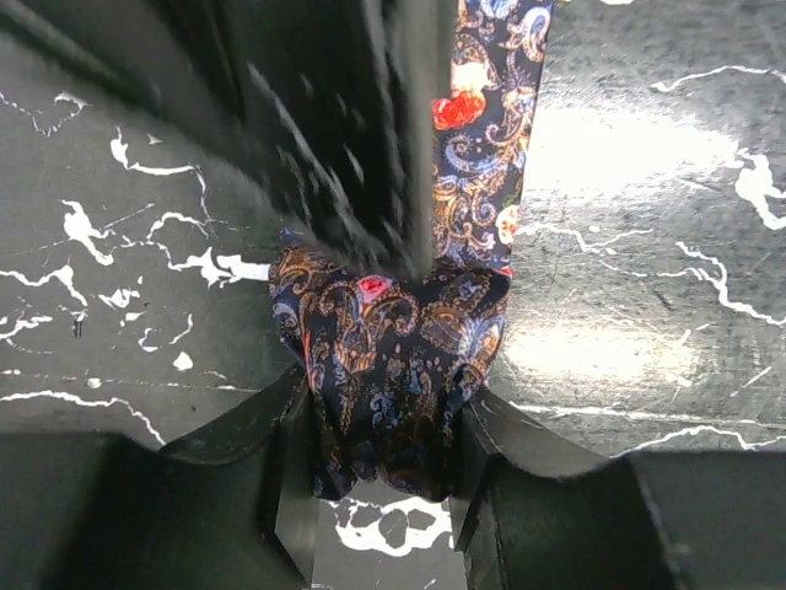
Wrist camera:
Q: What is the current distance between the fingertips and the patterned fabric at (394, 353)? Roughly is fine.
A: approximately 0.05 m
